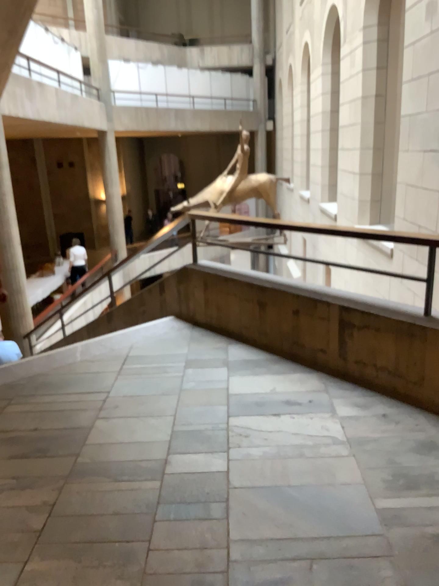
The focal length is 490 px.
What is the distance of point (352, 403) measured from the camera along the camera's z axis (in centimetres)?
282

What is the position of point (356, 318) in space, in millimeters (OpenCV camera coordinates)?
(829, 190, 2959)

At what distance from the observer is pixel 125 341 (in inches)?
160

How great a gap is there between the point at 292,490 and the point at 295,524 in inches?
8.1

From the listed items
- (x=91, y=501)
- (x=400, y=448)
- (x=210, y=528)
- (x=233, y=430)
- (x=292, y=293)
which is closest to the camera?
(x=210, y=528)

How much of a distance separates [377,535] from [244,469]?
66 centimetres

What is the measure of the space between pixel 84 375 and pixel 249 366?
115 cm

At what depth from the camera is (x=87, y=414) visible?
2.89m

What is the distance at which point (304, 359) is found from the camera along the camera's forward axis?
3344 millimetres

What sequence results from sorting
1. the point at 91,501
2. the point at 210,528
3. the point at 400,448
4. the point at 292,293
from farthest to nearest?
the point at 292,293 > the point at 400,448 > the point at 91,501 > the point at 210,528

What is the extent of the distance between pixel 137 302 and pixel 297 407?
97.9 inches

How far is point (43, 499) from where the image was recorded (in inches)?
86.3

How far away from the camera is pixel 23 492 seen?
225cm

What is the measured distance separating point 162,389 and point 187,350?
2.15 feet

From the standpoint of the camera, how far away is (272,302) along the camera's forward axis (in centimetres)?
349

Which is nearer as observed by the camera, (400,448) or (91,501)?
(91,501)

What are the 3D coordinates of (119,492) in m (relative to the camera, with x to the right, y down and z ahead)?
(-0.45, 0.92, 2.21)

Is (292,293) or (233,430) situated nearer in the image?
(233,430)

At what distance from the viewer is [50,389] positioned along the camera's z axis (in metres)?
3.25

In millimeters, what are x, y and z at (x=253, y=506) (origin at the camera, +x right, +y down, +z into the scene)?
(148, 920, 2070)

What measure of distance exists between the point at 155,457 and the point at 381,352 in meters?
1.41

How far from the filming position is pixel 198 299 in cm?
418

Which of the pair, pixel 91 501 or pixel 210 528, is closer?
pixel 210 528
